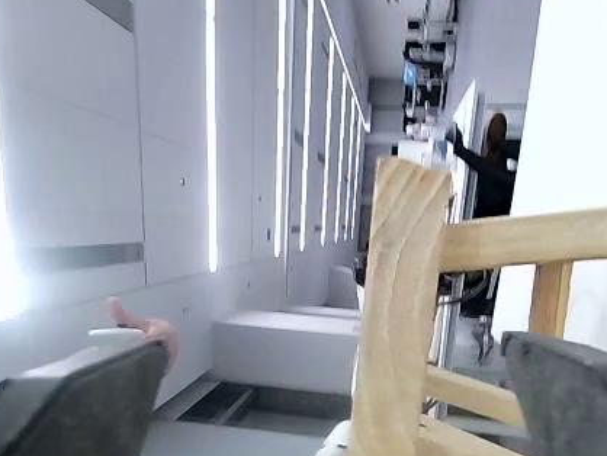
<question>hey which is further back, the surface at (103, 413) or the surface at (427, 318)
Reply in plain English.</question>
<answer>The more distant is the surface at (427, 318).</answer>
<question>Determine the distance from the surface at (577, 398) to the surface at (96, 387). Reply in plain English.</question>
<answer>Somewhere around 3 inches.</answer>
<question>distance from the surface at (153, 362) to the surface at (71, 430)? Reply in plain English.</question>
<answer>Roughly 1 inch.</answer>
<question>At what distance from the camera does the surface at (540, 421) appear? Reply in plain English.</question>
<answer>The surface at (540, 421) sits about 3 inches away.</answer>
